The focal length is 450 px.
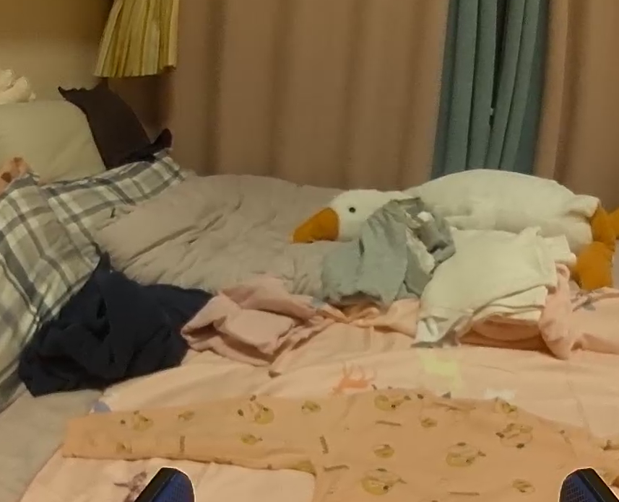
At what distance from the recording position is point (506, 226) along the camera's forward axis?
957mm

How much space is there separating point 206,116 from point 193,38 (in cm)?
32.1

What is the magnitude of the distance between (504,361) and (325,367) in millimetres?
292

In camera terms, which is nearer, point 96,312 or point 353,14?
point 96,312

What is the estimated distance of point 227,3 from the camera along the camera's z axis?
1.460 meters

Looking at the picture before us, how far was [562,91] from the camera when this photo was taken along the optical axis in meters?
1.262

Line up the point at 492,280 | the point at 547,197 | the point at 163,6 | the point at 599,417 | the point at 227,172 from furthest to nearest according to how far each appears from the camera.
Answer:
the point at 227,172, the point at 163,6, the point at 547,197, the point at 492,280, the point at 599,417

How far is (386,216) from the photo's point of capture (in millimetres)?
909

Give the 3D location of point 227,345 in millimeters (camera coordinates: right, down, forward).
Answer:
(-133, 147, 692)

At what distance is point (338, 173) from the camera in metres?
1.583

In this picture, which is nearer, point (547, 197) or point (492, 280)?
point (492, 280)

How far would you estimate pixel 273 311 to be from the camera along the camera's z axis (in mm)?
750

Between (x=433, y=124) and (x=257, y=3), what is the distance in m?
0.780

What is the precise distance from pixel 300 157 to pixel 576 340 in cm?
116.4

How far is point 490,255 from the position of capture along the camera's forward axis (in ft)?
2.443

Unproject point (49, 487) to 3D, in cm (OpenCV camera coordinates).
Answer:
(-32.5, 25.5, 40.8)

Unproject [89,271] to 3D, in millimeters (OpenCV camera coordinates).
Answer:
(-453, 22, 836)

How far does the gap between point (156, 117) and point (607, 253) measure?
159.9 cm

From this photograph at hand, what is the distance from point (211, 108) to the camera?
5.274 feet

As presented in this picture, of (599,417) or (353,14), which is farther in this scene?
(353,14)

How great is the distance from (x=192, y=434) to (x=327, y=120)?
4.142 ft

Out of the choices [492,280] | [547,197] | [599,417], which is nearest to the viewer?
[599,417]

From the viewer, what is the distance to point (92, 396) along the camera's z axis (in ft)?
1.900
